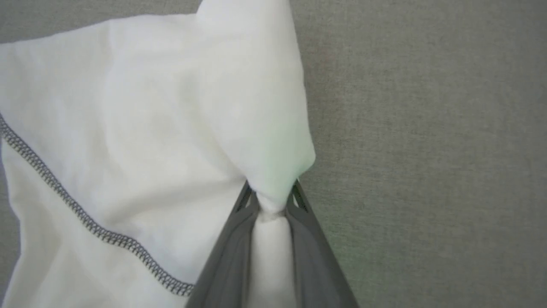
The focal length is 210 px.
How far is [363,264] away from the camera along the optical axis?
12.3 centimetres

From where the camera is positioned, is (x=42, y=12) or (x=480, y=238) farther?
(x=42, y=12)

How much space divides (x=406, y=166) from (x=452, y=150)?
3.4cm

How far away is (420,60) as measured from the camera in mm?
150

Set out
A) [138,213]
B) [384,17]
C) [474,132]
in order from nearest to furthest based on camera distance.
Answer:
[138,213]
[474,132]
[384,17]

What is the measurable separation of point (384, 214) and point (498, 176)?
3.23 inches

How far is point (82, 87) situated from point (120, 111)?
0.039 meters

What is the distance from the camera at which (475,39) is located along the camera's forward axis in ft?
0.514

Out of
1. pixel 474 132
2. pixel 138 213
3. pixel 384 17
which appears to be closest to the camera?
pixel 138 213

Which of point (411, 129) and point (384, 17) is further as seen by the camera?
point (384, 17)

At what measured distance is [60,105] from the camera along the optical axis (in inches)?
5.26

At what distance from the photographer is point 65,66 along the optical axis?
13.8 cm

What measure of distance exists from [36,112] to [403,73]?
254 mm

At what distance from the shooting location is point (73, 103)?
133 millimetres

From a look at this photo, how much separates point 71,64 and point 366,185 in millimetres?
211

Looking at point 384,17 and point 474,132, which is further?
point 384,17

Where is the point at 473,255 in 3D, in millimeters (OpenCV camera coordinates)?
(122, 63, 121)

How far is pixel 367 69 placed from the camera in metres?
0.148

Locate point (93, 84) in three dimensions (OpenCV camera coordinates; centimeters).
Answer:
(-11.5, -4.4, 13.3)

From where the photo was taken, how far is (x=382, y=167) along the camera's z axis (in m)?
0.132

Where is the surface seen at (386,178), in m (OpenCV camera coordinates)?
(0.072, 0.016, 0.131)

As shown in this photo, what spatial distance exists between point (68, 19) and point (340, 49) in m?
0.226

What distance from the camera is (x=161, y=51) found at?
0.402 ft
